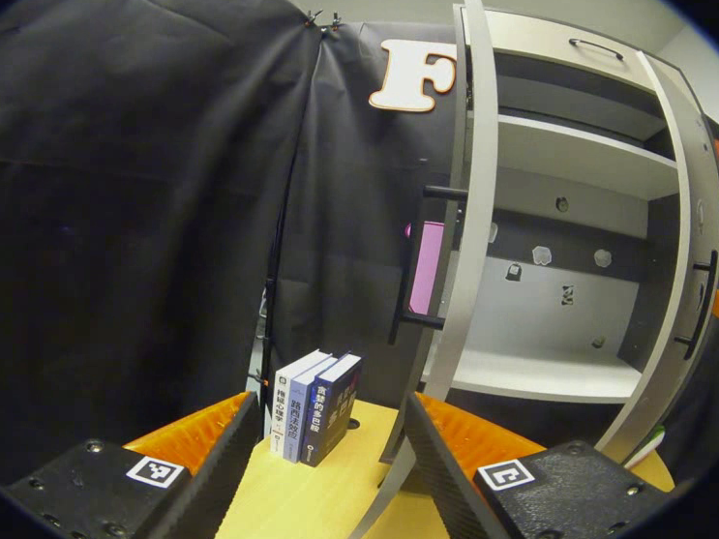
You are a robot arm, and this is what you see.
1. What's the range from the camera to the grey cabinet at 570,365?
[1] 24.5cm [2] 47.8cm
2
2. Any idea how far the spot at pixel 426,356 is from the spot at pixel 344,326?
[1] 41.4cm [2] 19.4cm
1
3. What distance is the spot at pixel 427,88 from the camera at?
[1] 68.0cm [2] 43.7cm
1
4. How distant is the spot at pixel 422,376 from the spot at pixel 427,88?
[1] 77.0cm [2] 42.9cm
1
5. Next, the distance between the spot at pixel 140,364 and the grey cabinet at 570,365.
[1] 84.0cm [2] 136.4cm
1
